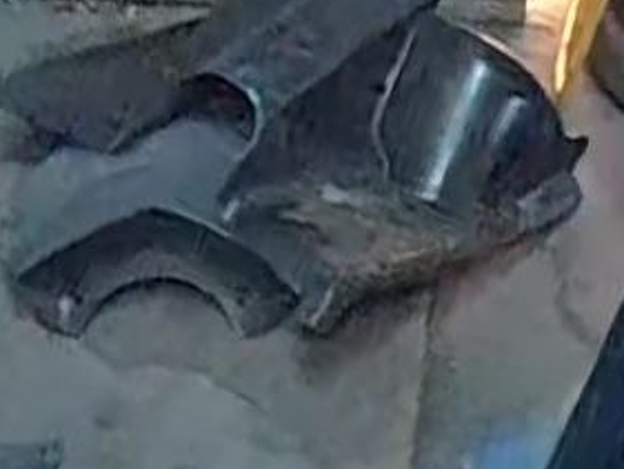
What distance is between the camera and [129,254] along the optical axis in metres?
1.00

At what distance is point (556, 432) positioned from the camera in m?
0.95

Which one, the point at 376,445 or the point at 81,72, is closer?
the point at 376,445

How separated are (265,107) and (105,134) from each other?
0.487 ft

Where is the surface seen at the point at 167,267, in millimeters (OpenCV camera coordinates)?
(-107, 25, 996)

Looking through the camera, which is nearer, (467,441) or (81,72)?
(467,441)

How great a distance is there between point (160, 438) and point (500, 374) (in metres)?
0.25

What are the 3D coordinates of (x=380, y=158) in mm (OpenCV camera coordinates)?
(55, -60, 1058)

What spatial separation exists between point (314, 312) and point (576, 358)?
20.5 centimetres

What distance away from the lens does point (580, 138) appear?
1141 mm

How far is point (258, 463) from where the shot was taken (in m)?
0.93

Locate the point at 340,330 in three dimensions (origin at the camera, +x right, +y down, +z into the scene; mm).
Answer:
(21, 70, 965)

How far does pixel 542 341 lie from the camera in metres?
1.00

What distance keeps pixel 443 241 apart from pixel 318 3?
213 millimetres

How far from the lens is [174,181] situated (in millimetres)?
999

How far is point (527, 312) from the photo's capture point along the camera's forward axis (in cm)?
100.9

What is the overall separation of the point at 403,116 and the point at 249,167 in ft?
0.45

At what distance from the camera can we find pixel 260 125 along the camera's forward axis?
102.9 centimetres

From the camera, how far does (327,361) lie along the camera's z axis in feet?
3.15

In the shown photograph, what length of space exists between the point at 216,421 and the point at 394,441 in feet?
0.42

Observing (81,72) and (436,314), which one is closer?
(436,314)
